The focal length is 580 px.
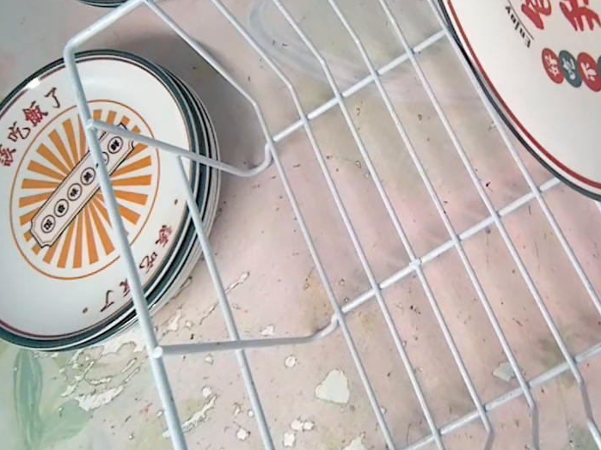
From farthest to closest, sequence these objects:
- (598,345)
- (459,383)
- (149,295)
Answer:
(149,295) > (459,383) > (598,345)

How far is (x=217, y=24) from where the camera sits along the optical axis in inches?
17.60

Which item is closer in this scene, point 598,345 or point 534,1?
point 534,1

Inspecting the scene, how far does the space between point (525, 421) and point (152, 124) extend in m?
0.289

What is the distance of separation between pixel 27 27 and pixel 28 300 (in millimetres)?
229

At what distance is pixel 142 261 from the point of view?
391mm

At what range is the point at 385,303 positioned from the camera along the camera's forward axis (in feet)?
1.130

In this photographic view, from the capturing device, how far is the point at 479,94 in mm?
322

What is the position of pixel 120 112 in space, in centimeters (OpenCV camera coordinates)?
(-11.4, -7.2, 42.4)

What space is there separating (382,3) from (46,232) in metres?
0.262

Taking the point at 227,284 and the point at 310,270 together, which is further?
the point at 227,284

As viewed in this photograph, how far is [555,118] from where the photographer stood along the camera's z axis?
0.937ft

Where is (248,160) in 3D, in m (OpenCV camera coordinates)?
(-0.031, -0.041, 0.411)

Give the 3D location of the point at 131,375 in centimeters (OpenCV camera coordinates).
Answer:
(-10.2, 9.0, 41.7)

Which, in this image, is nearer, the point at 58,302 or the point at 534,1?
the point at 534,1

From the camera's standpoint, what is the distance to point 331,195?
37.8 cm

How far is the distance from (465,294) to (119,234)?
0.181 m

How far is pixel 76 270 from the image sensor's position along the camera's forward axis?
41.4 centimetres

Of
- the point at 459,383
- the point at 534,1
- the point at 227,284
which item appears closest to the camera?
the point at 534,1

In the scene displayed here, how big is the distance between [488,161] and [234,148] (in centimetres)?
17.7

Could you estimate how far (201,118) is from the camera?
0.387 meters

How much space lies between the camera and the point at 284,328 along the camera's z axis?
37.5 centimetres

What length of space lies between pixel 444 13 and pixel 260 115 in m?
0.144
